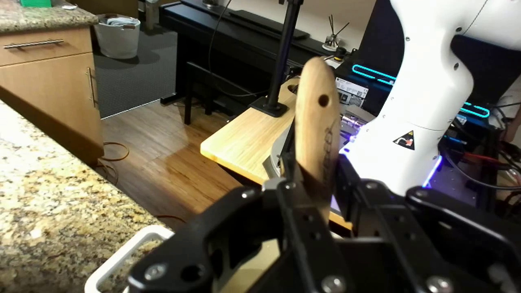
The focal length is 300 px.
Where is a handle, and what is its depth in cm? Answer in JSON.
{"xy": [317, 108], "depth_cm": 14.2}
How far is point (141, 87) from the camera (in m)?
2.524
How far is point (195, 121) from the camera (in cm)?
229.7
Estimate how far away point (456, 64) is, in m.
0.455
